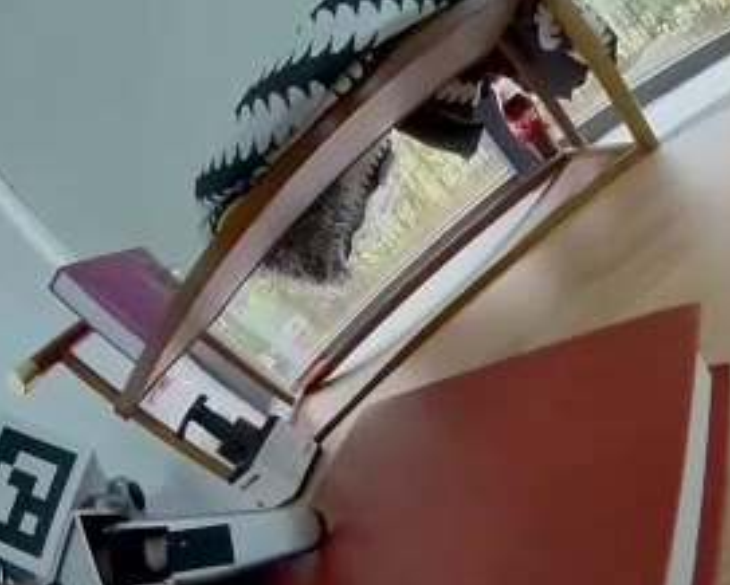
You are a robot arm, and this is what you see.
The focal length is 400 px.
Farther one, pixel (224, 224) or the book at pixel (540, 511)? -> pixel (224, 224)
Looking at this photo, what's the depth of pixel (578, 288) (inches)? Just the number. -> 9.9
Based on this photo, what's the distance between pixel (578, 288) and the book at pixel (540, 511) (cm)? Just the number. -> 19.2
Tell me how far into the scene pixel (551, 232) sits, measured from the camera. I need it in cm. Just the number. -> 38.7
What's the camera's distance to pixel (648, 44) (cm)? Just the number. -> 90.9
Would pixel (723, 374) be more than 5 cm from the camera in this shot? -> yes
